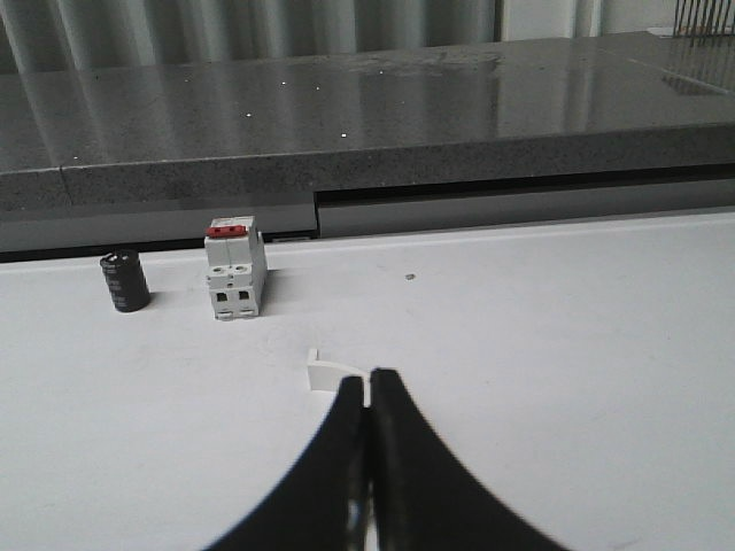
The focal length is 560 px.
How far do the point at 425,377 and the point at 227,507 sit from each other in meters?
0.152

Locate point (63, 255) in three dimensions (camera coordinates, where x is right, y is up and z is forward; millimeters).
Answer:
(-311, 7, 591)

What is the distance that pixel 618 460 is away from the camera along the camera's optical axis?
12.54 inches

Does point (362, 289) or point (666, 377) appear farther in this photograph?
point (362, 289)

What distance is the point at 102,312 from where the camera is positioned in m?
0.484

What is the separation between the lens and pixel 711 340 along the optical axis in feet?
1.337

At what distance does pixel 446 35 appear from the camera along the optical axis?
3.325 ft

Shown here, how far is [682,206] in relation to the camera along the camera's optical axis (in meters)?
0.592

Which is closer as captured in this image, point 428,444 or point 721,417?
point 428,444

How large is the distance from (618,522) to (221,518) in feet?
0.668

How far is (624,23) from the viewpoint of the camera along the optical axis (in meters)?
1.042

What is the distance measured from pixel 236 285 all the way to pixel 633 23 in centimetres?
95.7

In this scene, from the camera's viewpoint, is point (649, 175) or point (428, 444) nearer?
point (428, 444)

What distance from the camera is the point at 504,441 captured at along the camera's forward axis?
1.102ft

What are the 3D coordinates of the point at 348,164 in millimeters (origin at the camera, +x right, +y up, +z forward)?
(-14, 92, 534)

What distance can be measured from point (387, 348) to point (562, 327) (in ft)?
0.439

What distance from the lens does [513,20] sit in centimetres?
100.7

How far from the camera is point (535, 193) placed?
574mm

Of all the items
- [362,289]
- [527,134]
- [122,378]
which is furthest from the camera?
[527,134]

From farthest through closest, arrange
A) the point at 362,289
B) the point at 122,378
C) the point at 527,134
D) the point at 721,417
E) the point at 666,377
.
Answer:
the point at 527,134 → the point at 362,289 → the point at 122,378 → the point at 666,377 → the point at 721,417

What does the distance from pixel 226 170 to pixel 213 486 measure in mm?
299

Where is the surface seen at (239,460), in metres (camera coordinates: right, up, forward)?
(-0.073, -0.117, 0.335)

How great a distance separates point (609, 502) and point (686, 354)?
0.498 feet
